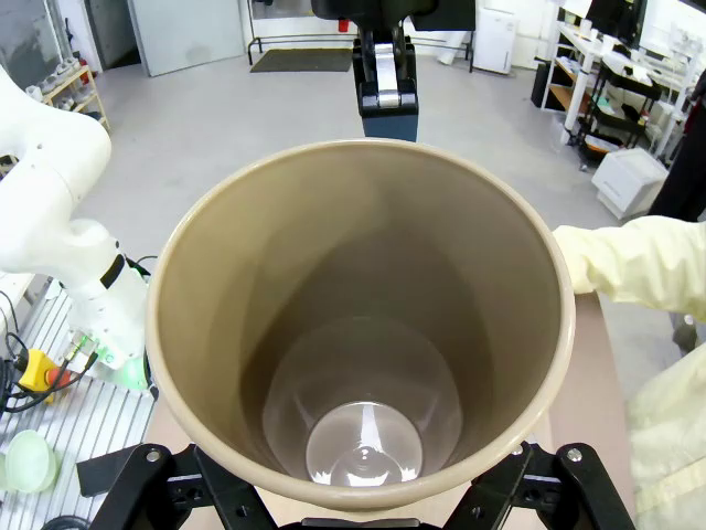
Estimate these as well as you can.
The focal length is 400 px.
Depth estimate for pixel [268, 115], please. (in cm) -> Roughly 265.7 centimeters.
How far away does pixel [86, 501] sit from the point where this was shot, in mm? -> 464 millimeters from the camera.
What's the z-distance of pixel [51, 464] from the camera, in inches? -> Close to 18.3 inches.
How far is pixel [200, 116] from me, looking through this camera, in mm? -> The camera is 2726 millimeters from pixel [200, 116].
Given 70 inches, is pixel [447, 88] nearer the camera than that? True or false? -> false
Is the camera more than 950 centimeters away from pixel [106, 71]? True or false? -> false
